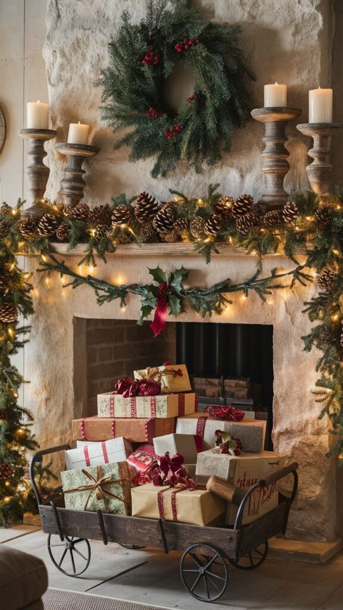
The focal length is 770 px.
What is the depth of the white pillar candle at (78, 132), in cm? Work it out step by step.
Edges: (79, 121), (79, 144)
Physical size ≈ 13.1 cm
Size in pixels = 144 − 121 = 23 px
Depth = focal length × physical size ÷ size in pixels = 770 × 13.1 ÷ 23 = 438.6 cm
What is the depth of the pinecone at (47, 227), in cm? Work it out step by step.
Edges: (47, 213), (47, 238)
Physical size ≈ 14.0 cm
Size in pixels = 238 − 213 = 25 px
Depth = focal length × physical size ÷ size in pixels = 770 × 14.0 ÷ 25 = 431.2 cm
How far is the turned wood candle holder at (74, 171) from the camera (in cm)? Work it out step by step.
Edges: (74, 143), (74, 206)
Physical size ≈ 36.1 cm
Size in pixels = 206 − 143 = 63 px
Depth = focal length × physical size ÷ size in pixels = 770 × 36.1 ÷ 63 = 441.2 cm
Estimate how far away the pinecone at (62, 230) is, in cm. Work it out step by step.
Edges: (63, 221), (63, 242)
Physical size ≈ 11.5 cm
Size in pixels = 242 − 221 = 21 px
Depth = focal length × physical size ÷ size in pixels = 770 × 11.5 ÷ 21 = 421.7 cm
